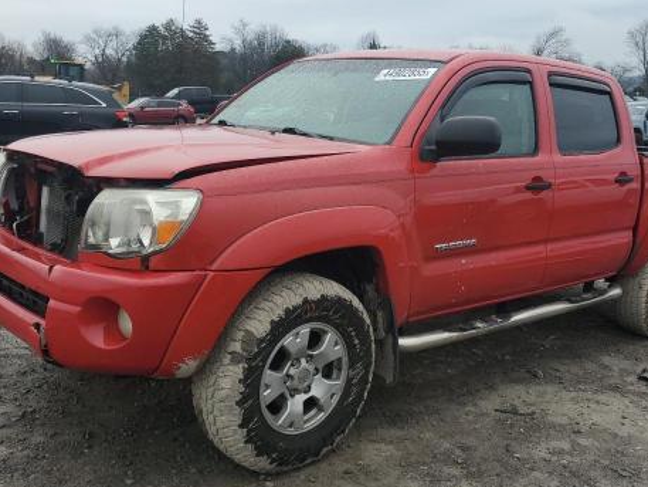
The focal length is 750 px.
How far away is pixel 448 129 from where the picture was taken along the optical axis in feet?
10.7

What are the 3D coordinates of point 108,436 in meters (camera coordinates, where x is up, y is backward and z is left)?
(-0.85, -3.33, 0.95)

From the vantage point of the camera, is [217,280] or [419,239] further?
[419,239]

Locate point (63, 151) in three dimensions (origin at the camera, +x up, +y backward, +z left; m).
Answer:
(0.38, -3.11, 1.07)

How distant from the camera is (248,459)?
2.90 meters

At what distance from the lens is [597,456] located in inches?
131

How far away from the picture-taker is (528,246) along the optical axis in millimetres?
3953

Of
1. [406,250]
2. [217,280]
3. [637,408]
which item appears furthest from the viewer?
[637,408]

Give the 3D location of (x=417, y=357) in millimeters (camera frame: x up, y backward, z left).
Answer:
(-688, -4543, -568)

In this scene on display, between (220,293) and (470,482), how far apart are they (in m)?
1.30

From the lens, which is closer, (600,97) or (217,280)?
(217,280)

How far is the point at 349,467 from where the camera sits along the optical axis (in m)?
3.15

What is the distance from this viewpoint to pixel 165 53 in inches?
2750

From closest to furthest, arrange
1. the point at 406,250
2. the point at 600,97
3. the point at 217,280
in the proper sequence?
the point at 217,280
the point at 406,250
the point at 600,97

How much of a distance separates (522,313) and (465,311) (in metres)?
0.34

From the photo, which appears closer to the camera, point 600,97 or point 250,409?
point 250,409

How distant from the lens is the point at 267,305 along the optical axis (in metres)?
2.86

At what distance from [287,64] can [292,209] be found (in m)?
2.02

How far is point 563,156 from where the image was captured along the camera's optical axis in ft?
13.6

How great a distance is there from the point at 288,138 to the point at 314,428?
52.5 inches

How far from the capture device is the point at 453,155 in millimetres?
3349

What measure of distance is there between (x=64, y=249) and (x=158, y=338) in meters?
0.63

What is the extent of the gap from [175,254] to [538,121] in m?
2.31
